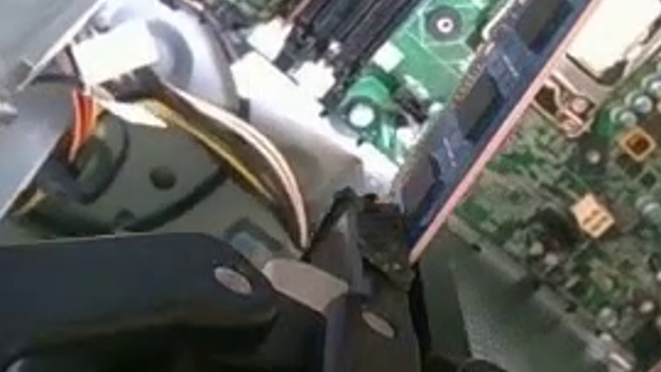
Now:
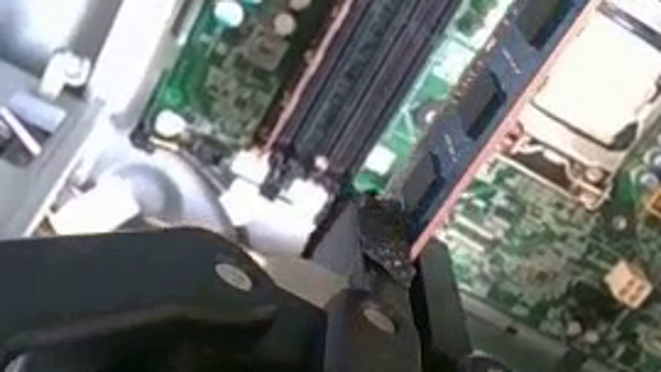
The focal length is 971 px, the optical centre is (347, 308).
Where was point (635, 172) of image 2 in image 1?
[616, 111]
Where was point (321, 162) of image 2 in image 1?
[335, 47]
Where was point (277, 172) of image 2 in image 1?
[293, 47]
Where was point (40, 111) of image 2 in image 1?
out of view
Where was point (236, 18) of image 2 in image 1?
out of view
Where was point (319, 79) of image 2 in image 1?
out of view
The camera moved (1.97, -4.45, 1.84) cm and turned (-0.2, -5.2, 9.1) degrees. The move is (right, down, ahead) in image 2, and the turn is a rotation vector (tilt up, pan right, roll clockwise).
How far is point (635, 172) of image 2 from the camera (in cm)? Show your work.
Match in image 1: (616, 111)
Lens distortion: small
Without the rotation = (616, 111) rotated by (0.2, 5.2, -9.1) degrees = (677, 53)
Parallax in y = 53 - 172 = -119 px
Pixels from centre = 53 - 308 = -255 px
Depth = (focal length * move down - pixels from centre * move ahead) / parallax = (971 * (-4.45) - (-255) * 1.84) / (-119) = (-4320.95 - (-469.2)) / (-119) = -3851.75 / (-119) = 32.4 cm
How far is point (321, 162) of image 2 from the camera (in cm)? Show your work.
Match in image 1: (335, 47)
Lens distortion: small
Without the rotation = (335, 47) rotated by (0.2, 5.2, -9.1) degrees = (381, 41)
Parallax in y = 41 - 162 = -121 px
Pixels from centre = 41 - 308 = -267 px
Depth = (focal length * move down - pixels from centre * move ahead) / parallax = (971 * (-4.45) - (-267) * 1.84) / (-121) = (-4320.95 - (-491.28)) / (-121) = -3829.67 / (-121) = 31.7 cm
